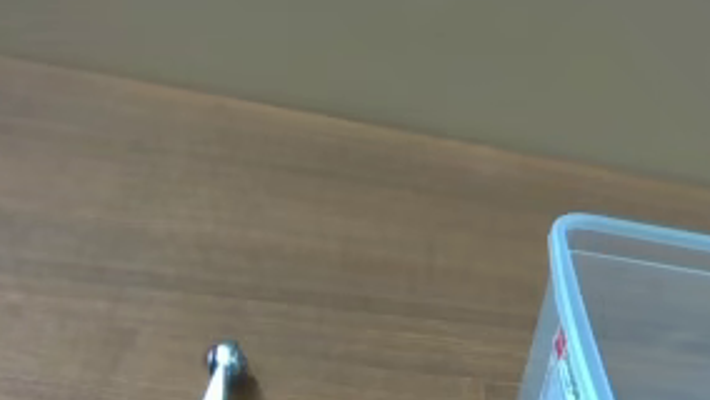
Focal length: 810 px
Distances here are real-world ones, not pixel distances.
Can you measure pixel <533, 236> to pixel <671, 153>? A rough figure will do.
It comes to 183 mm.
Pixel <671, 153> — depth? A rough figure will do.
That's 617 mm.
Would you say pixel <198, 371> sits under 800 mm away from the camera? Answer yes or no.
Yes
